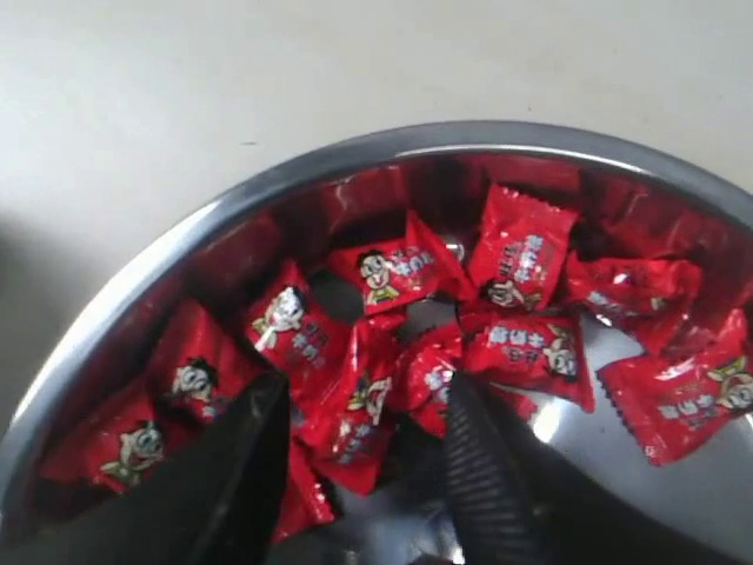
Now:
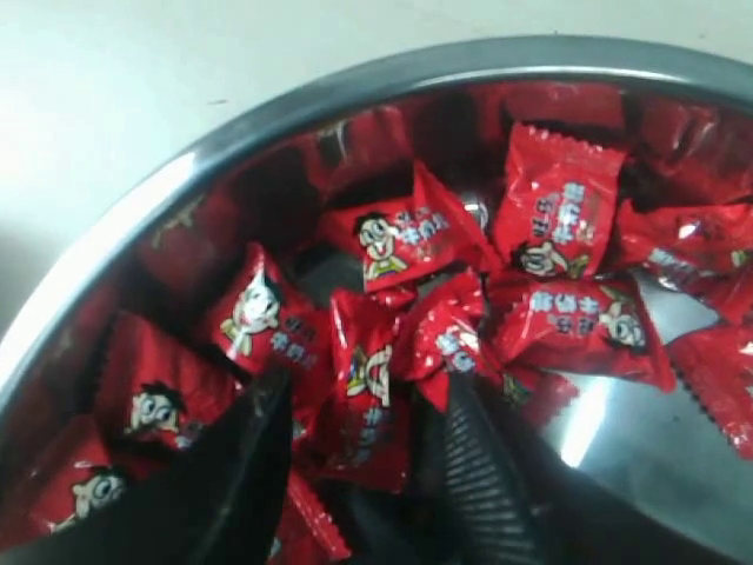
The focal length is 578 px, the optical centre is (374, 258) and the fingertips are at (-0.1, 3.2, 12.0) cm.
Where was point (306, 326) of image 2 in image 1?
[322, 332]
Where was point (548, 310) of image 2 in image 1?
[504, 342]
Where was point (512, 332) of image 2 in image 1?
[476, 352]
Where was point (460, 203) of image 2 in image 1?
[443, 242]
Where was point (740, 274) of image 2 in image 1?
[661, 316]
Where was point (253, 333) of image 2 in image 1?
[279, 331]
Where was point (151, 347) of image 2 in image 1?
[202, 330]
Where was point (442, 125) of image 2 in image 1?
[434, 181]
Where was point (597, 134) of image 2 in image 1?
[556, 197]
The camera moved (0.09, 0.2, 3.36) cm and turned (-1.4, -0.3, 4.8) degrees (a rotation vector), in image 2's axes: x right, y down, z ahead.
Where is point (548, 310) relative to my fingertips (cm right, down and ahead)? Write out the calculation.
In image 1: (504, 342)
Lens distortion: small
Corrected for the turn = (504, 342) rotated by (1.4, 0.3, -4.8) degrees = (513, 316)
Shift in x = 513 - 548 = -35 px
Pixels from centre = 513 - 374 = 139 px
Depth = (focal length * move right - pixels from centre * move ahead) / shift = (578 * 0.09 - 139 * 3.36) / (-35) = (52.02 - 467.04) / (-35) = -415.02 / (-35) = 11.9 cm
Right of the camera = (x - centre x) * depth / focal length = (548 - 374) * 11.9 / 578 = 3.6 cm
Down from the camera = (y - centre y) * depth / focal length = (310 - 258) * 11.9 / 578 = 1.1 cm
Offset = (right, down, depth) - fingertips = (3.6, 1.1, 11.9) - (-0.1, 3.2, 12.0) = (3.7, -2.1, -0.1) cm
Between the fingers? no
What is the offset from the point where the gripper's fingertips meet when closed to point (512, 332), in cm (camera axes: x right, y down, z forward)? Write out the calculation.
In image 1: (476, 352)
Lens distortion: small
Corrected for the turn = (476, 352) rotated by (1.4, 0.3, -4.8) degrees = (486, 329)
Shift in x = 486 - 512 = -26 px
Pixels from centre = 486 - 374 = 112 px
Depth = (focal length * move right - pixels from centre * move ahead) / shift = (578 * 0.09 - 112 * 3.36) / (-26) = (52.02 - 376.32) / (-26) = -324.3 / (-26) = 12.5 cm
Right of the camera = (x - centre x) * depth / focal length = (512 - 374) * 12.5 / 578 = 3.0 cm
Down from the camera = (y - centre y) * depth / focal length = (332 - 258) * 12.5 / 578 = 1.6 cm
Offset = (right, down, depth) - fingertips = (3.0, 1.6, 12.5) - (-0.1, 3.2, 12.0) = (3.1, -1.6, 0.5) cm
Between the fingers? maybe
